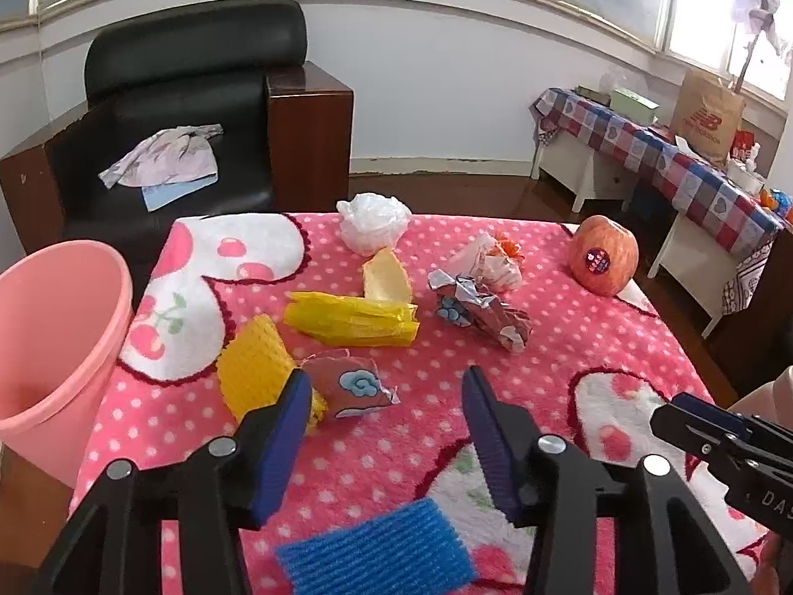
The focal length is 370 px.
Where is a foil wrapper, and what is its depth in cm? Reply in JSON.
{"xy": [481, 314], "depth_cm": 26.6}
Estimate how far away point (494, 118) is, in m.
1.635
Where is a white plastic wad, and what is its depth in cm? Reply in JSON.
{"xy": [373, 221], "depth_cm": 31.5}
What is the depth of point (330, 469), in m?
0.197
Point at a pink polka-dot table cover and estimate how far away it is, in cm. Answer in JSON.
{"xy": [571, 350], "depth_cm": 28.7}
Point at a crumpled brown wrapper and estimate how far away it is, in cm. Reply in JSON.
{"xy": [350, 383], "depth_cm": 20.4}
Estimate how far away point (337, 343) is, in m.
0.268
